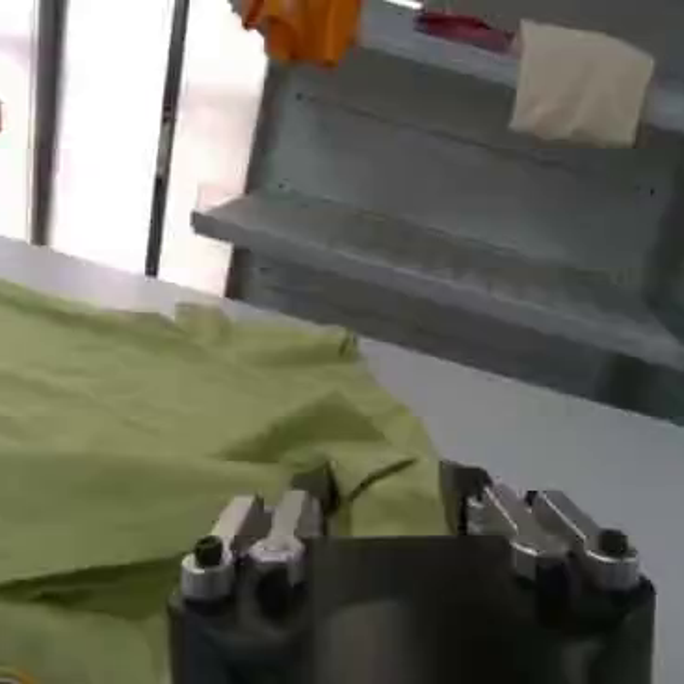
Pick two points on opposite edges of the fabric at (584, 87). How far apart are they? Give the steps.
Physical size ≈ 18.9 cm
Edges: (520, 76), (644, 98)
Size in pixels = sqrt((644 - 520)^2 + (98 - 76)^2) = 126 px
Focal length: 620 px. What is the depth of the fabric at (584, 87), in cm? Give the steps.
Distance = focal length * physical size / size in pixels = 620 * 18.9 / 126 = 93.0 cm
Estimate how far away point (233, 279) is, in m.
1.472
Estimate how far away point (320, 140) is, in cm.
135.9
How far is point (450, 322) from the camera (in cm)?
141.1
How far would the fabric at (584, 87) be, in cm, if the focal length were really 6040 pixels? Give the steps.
Distance = focal length * physical size / size in pixels = 6040 * 18.9 / 126 = 906.0 cm
